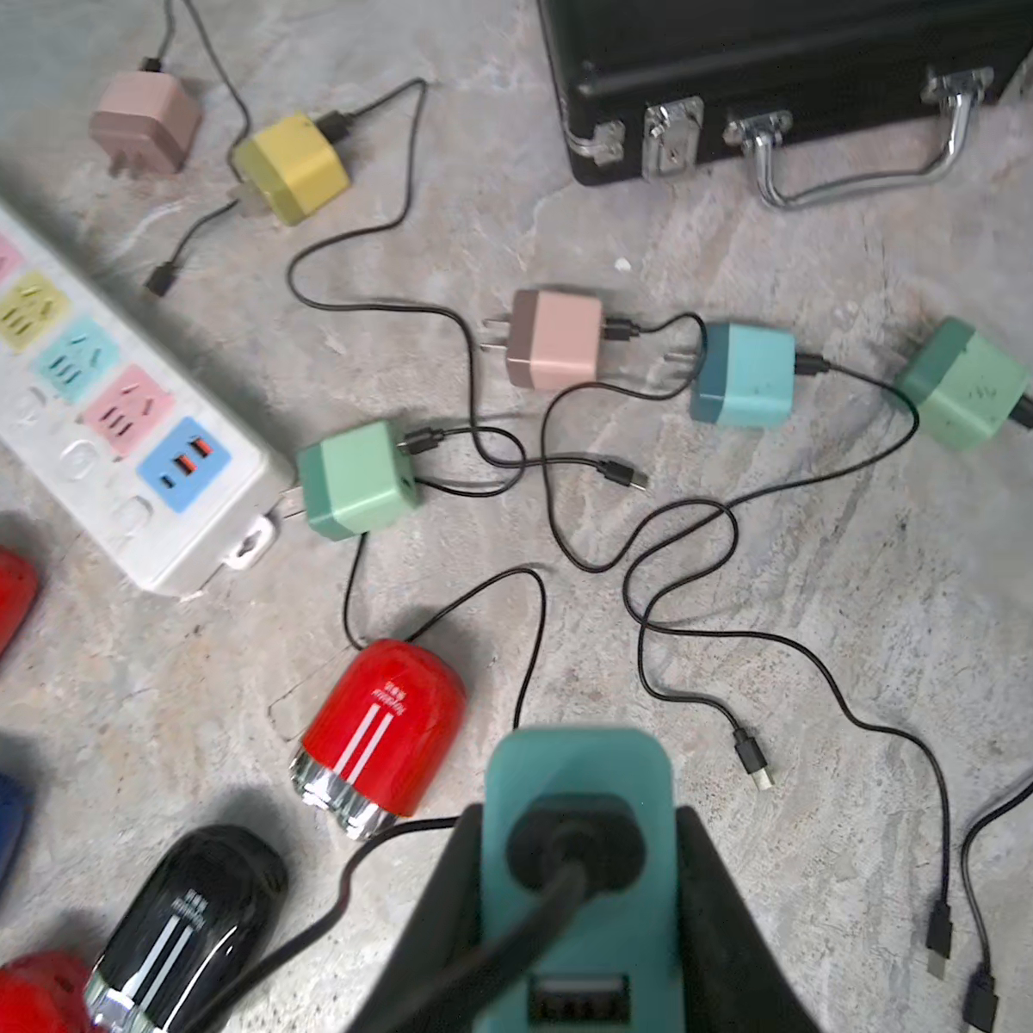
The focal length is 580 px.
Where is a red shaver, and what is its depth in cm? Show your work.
Pixel: (380, 737)
Endpoints: (324, 702), (435, 773)
Span in the image = √((435 − 324)² + (773 − 702)²) = 132 px
Actual span ≈ 5.3 cm
Distance from the camera = focal length × actual span ÷ span in the image = 580 × 5.3 ÷ 132 = 23.3 cm
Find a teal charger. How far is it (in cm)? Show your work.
Pixel: (748, 374)
Endpoints: (700, 369), (793, 383)
Span in the image = √((793 − 700)² + (383 − 369)²) = 94 px
Actual span ≈ 4.4 cm
Distance from the camera = focal length × actual span ÷ span in the image = 580 × 4.4 ÷ 94 = 27.1 cm
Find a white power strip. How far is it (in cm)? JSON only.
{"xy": [163, 475], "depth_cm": 26.9}
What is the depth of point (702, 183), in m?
0.331
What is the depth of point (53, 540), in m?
0.293
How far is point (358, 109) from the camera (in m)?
0.357
